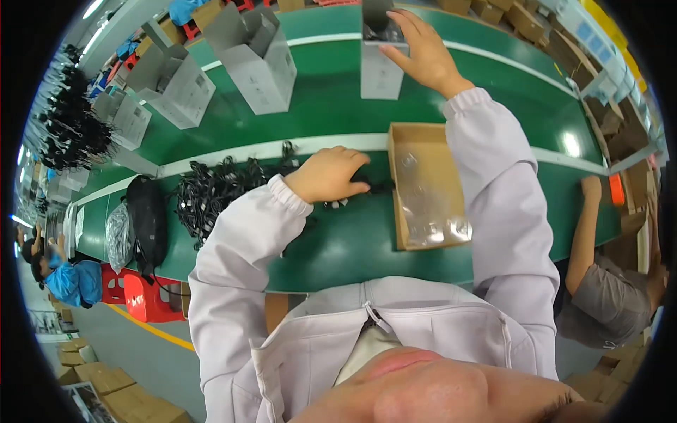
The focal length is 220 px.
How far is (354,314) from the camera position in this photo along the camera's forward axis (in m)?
0.198

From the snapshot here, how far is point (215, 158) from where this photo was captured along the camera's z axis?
1.534ft

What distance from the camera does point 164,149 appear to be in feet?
1.654

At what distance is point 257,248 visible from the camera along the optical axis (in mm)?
237

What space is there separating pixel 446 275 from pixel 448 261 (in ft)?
0.116

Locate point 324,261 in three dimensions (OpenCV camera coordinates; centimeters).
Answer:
(-4.2, 9.2, 43.2)

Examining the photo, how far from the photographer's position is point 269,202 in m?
0.243

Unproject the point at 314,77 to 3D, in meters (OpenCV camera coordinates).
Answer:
(-0.092, -0.408, 0.539)

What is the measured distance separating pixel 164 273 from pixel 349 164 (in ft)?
1.912

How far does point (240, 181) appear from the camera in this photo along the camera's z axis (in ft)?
1.272

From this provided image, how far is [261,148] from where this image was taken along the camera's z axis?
1.531 feet

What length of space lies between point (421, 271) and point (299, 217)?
12.79 inches

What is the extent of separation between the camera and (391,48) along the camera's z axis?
0.736 ft

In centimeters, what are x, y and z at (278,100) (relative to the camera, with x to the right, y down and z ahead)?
(-15.8, -27.4, 44.4)

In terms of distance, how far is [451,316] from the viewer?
0.520 feet

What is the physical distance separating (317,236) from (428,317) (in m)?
0.296

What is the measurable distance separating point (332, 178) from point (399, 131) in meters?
0.190
